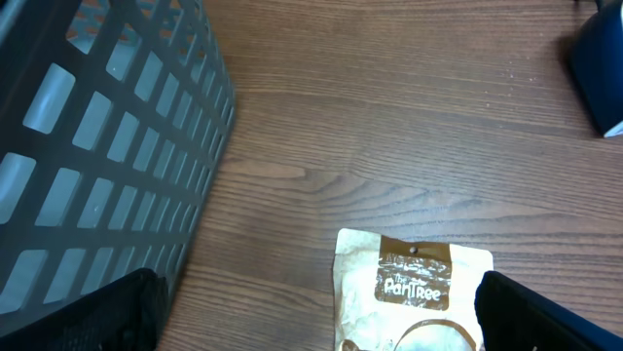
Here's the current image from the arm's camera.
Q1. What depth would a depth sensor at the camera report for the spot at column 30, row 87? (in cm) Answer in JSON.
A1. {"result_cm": 11.8}

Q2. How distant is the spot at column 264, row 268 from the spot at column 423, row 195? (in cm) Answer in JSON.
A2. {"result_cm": 18.5}

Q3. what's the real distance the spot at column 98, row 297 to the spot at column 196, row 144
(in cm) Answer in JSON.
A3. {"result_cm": 21.4}

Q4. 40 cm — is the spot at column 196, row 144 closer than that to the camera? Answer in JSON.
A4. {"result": true}

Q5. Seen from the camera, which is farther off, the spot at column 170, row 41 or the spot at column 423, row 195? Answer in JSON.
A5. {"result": "spot at column 423, row 195"}

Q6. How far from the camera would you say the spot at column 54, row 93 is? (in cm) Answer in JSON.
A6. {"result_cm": 12.8}

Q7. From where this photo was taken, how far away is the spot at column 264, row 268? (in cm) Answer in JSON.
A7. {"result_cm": 33.0}

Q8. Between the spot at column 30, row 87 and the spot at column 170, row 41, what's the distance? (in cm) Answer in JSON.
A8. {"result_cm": 9.6}

